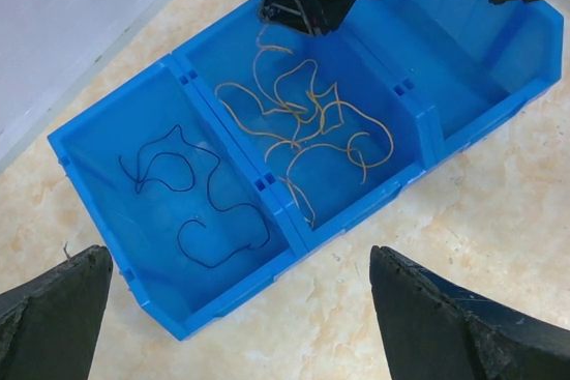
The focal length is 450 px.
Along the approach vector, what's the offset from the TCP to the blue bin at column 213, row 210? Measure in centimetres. 24.1 cm
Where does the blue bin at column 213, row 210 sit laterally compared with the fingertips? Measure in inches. 1.1 in to the left
